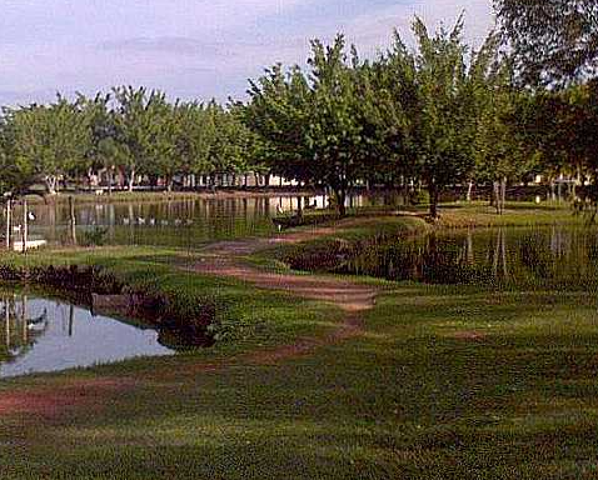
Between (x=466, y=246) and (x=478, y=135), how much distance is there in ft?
16.5

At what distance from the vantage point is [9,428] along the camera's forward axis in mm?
5469

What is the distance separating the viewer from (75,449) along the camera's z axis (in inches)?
195

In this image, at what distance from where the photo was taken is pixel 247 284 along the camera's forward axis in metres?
11.9

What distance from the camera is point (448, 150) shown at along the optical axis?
2466 cm

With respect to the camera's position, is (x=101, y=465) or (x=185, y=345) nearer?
(x=101, y=465)

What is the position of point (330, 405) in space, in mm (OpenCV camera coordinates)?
(180, 956, 5685)

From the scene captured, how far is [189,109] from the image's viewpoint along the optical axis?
133 ft

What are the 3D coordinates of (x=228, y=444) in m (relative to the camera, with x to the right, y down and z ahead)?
(-0.36, 1.04, 4.96)

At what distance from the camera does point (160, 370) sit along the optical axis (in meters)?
7.24

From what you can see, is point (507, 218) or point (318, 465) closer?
point (318, 465)

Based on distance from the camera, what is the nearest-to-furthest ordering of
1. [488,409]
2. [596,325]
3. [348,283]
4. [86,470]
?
1. [86,470]
2. [488,409]
3. [596,325]
4. [348,283]

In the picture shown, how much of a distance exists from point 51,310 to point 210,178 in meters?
32.0

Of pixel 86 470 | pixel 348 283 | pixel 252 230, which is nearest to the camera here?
pixel 86 470

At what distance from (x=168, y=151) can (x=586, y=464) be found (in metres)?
35.6

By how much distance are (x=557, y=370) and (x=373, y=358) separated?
138 centimetres

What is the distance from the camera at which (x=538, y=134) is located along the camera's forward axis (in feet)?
35.0

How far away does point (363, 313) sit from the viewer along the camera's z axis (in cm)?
972

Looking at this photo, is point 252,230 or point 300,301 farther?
point 252,230

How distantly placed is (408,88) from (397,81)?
1.13 feet

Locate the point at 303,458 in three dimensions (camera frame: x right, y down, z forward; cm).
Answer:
(2, 105, 473)

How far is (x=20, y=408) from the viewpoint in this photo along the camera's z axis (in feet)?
19.7

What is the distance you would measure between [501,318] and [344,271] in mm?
7467
